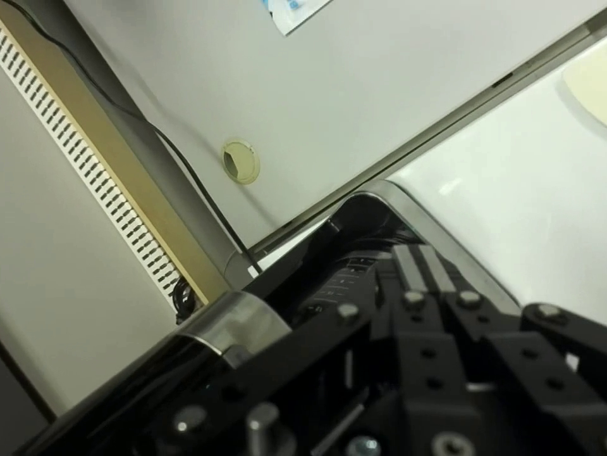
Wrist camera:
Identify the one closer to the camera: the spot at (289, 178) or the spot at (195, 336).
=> spot at (195, 336)
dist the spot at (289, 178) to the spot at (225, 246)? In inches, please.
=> 6.4
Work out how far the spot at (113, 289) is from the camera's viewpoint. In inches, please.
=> 25.4
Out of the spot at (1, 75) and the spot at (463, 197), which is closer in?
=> spot at (463, 197)
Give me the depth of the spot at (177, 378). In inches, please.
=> 8.4
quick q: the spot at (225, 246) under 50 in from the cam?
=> Yes.
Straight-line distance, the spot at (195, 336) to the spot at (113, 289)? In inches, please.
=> 18.4
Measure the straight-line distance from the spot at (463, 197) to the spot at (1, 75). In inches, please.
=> 25.4
